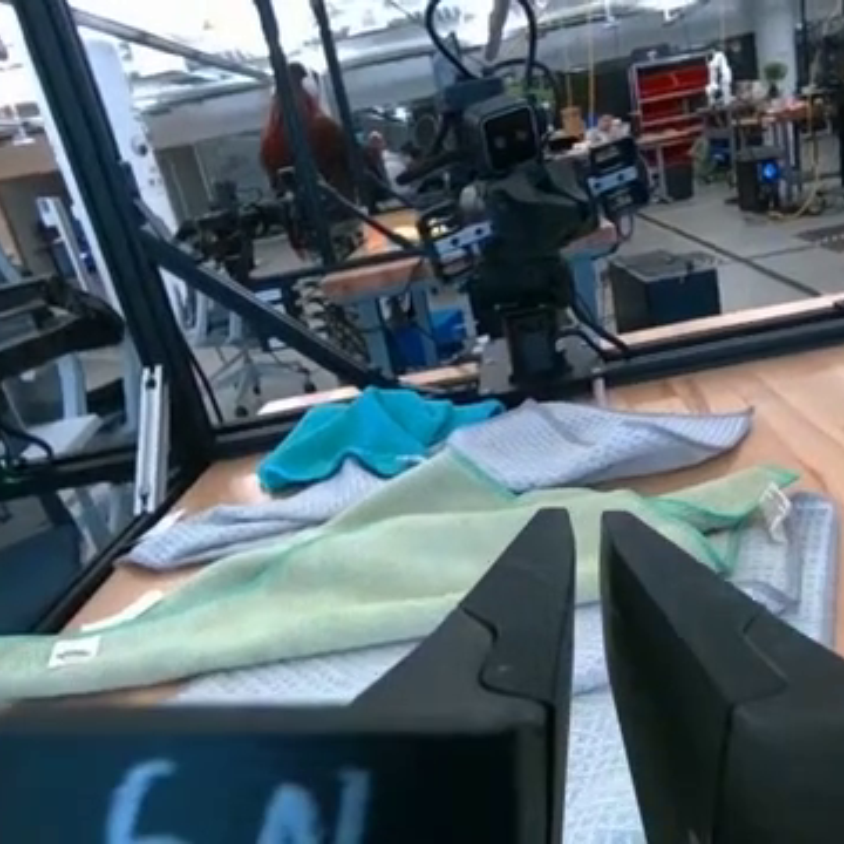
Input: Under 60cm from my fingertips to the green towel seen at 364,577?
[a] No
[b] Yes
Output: b
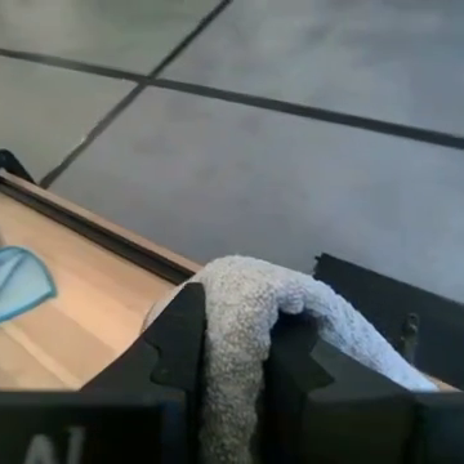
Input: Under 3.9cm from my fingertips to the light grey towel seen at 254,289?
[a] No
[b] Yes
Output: b
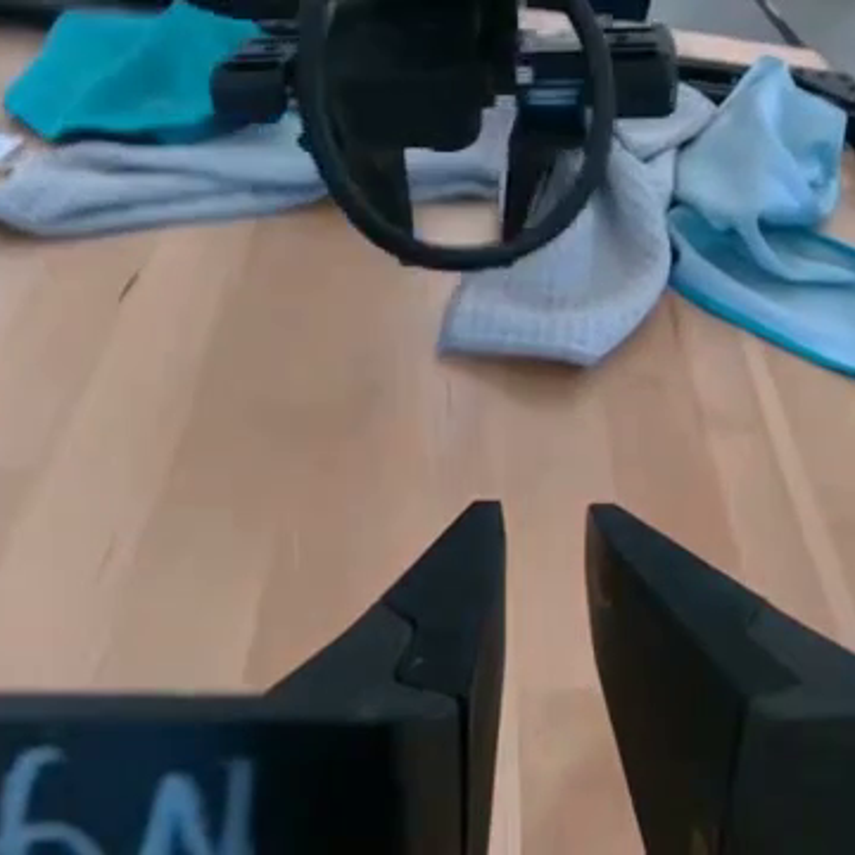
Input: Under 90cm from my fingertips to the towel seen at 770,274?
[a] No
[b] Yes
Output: b
